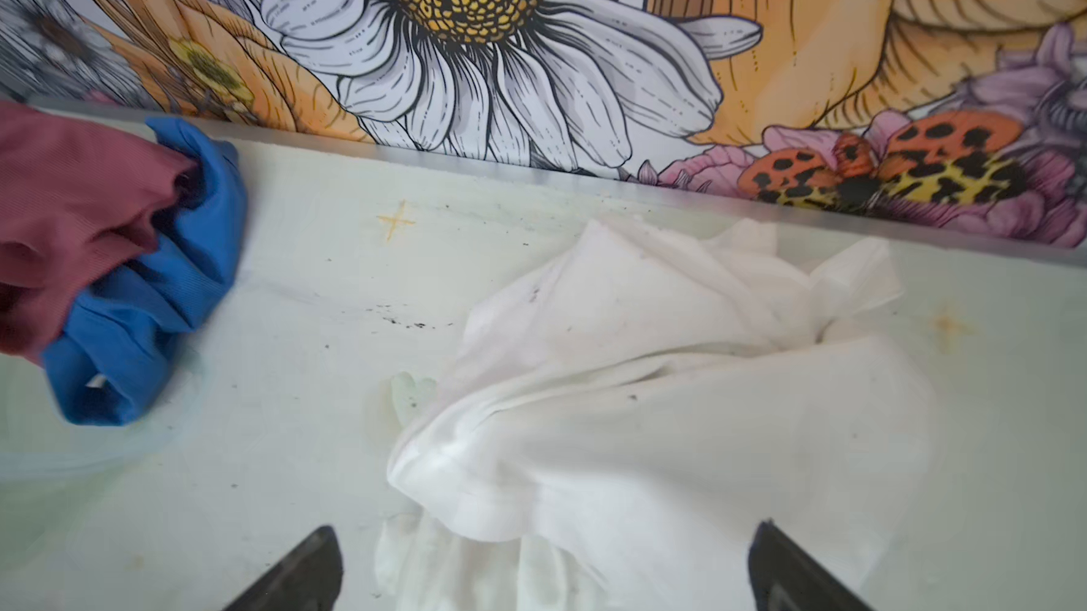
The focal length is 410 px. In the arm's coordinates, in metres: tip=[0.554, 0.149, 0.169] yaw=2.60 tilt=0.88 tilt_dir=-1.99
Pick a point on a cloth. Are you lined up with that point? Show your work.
Cloth: pixel (157, 297)
Spot straight below the gripper: (566, 525)
Error right in the picture ≈ -0.291 m
Error up in the picture ≈ 0.133 m
Picture right, in the arm's axes = (cos(yaw), sin(yaw)) = (cos(2.60), sin(2.60)) = (-0.857, 0.516)
Picture up, in the arm's axes = (-sin(yaw), cos(yaw)) = (-0.516, -0.857)
Move = error right × picture right + error up × picture up = -0.291 × (-0.857, 0.516) + 0.133 × (-0.516, -0.857) = (0.181, -0.264) m
New position = tip + move = (0.554, 0.149) + (0.181, -0.264) = (0.735, -0.115) m
Length of the move = √(0.181² + (-0.264)²) = 0.320 m
Lined up (within 0.02 m)? 0.320 ≥ 0.02, so no
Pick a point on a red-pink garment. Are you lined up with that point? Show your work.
Red-pink garment: pixel (71, 182)
Spot straight below the gripper: (566, 525)
Error right in the picture ≈ -0.348 m
Error up in the picture ≈ 0.205 m
Picture right, in the arm's axes = (cos(yaw), sin(yaw)) = (cos(2.60), sin(2.60)) = (-0.857, 0.516)
Picture up, in the arm's axes = (-sin(yaw), cos(yaw)) = (-0.516, -0.857)
Move = error right × picture right + error up × picture up = -0.348 × (-0.857, 0.516) + 0.205 × (-0.516, -0.857) = (0.192, -0.355) m
New position = tip + move = (0.554, 0.149) + (0.192, -0.355) = (0.746, -0.206) m
Length of the move = √(0.192² + (-0.355)²) = 0.404 m
Lined up (within 0.02 m)? 0.404 ≥ 0.02, so no
